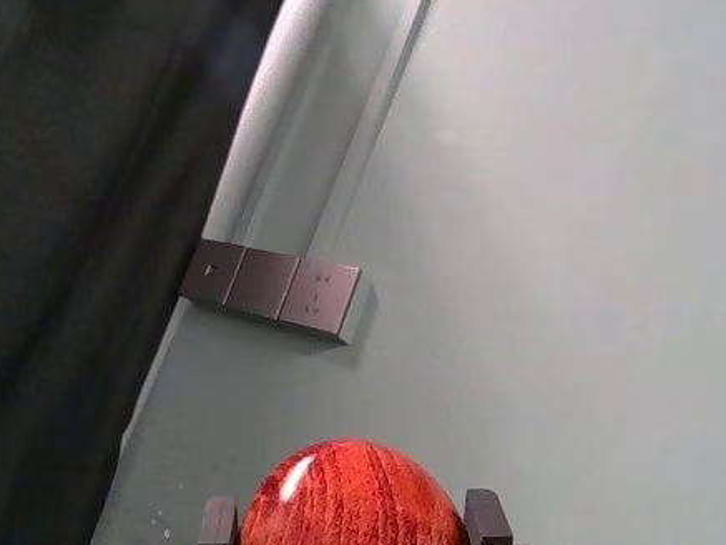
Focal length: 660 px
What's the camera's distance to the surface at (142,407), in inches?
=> 34.8 inches
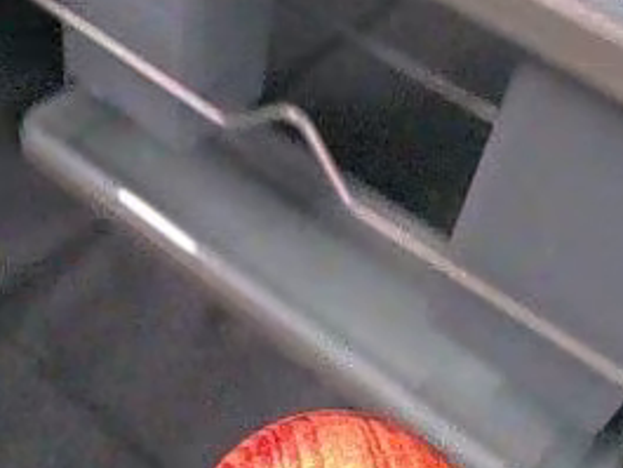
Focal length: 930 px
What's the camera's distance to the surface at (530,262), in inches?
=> 9.1 inches
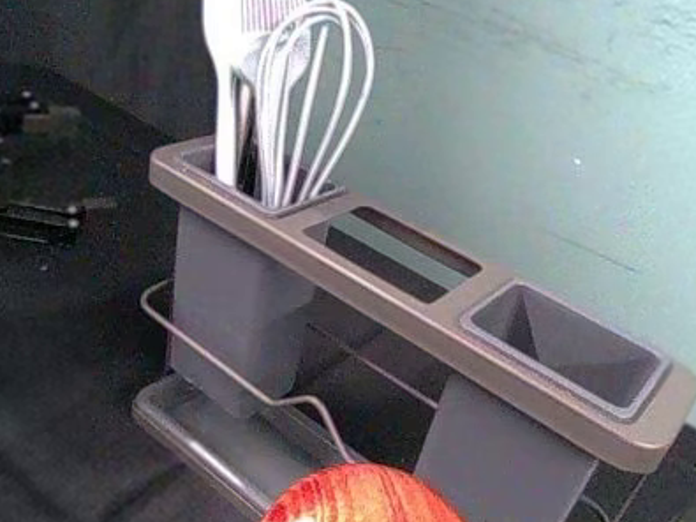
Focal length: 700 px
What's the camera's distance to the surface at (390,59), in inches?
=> 34.6 inches
